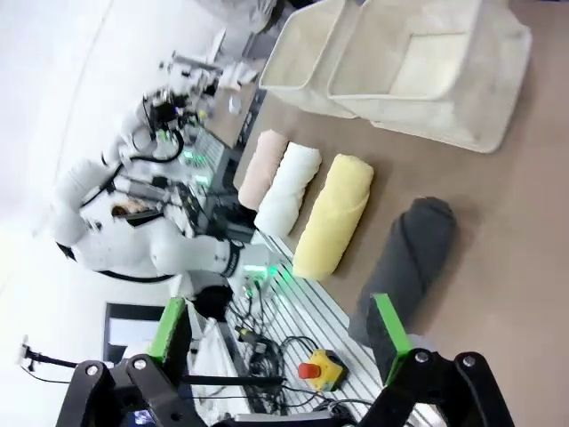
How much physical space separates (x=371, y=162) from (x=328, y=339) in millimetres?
447

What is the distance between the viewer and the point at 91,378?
79mm

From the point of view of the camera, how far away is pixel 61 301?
105.95 inches

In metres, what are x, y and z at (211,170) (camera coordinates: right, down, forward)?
(-0.488, -0.329, 2.085)

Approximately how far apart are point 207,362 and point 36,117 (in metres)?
4.408

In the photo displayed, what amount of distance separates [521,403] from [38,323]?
11.156 feet

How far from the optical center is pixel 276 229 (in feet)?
2.308

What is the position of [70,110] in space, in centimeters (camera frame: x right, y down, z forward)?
(-303.5, -154.9, 368.1)

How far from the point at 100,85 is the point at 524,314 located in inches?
193.11

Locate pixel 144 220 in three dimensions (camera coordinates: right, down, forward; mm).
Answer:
(-434, 0, 935)

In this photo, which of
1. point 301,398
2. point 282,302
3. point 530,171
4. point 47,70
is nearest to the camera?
point 530,171

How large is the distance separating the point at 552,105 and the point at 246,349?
1091 mm

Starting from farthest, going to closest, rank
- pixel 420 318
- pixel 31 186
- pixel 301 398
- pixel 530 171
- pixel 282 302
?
pixel 31 186
pixel 282 302
pixel 301 398
pixel 420 318
pixel 530 171

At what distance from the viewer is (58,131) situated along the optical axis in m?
3.691

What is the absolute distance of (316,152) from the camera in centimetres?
66.7

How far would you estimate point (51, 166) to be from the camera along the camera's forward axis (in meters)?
3.791

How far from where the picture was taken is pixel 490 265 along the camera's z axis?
13.09 inches

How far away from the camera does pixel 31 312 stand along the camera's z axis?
7.680ft

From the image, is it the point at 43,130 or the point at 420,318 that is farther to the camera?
the point at 43,130

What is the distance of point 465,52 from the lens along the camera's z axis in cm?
27.3

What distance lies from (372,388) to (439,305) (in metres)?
0.325

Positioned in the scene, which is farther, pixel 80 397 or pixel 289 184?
pixel 289 184
